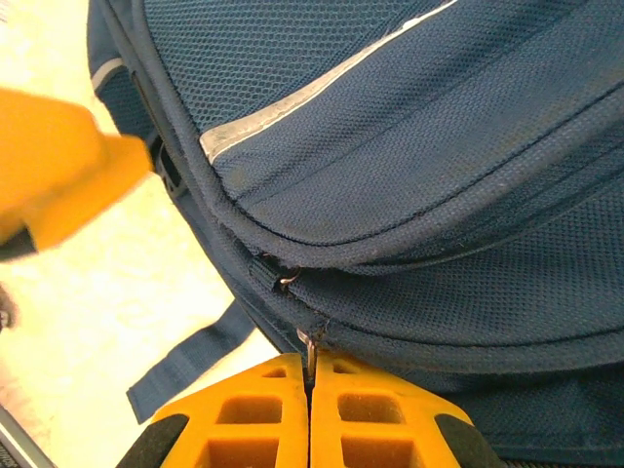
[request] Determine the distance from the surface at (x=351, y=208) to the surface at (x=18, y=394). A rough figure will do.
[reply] 38 cm
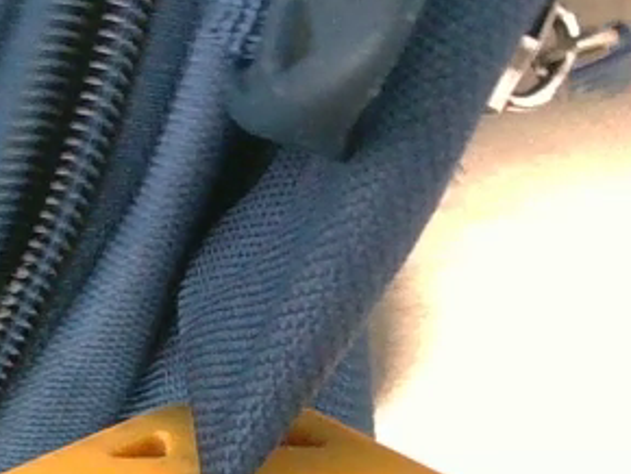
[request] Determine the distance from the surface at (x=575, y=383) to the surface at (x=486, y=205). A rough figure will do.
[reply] 3 cm
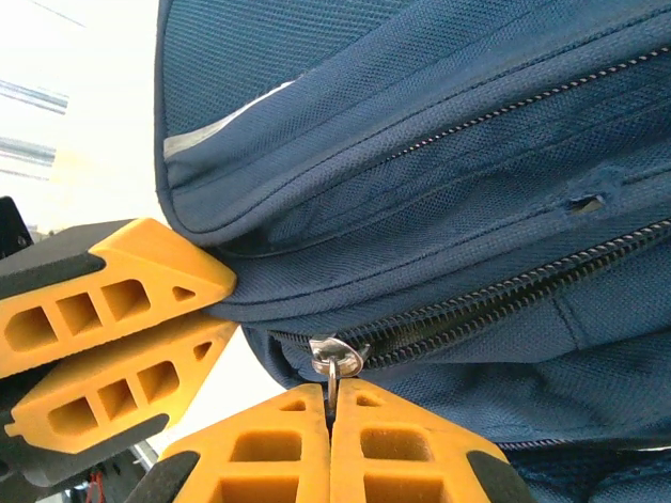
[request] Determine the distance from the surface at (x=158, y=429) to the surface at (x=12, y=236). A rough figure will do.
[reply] 9 cm
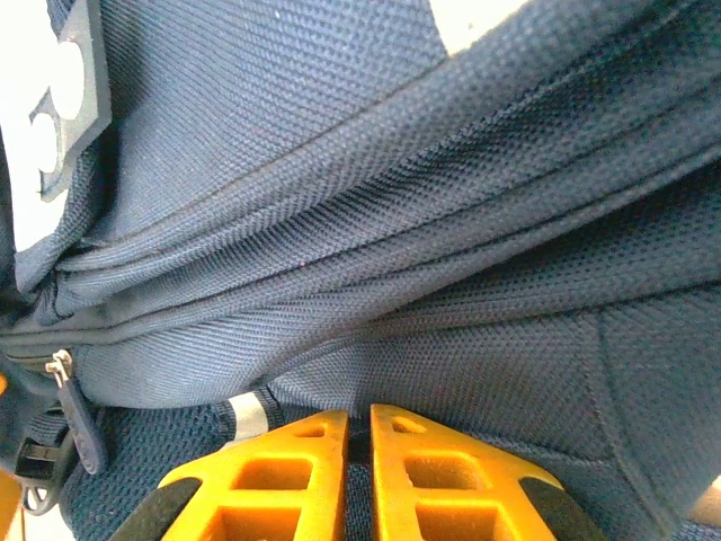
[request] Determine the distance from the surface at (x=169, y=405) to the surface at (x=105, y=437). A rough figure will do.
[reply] 4 cm
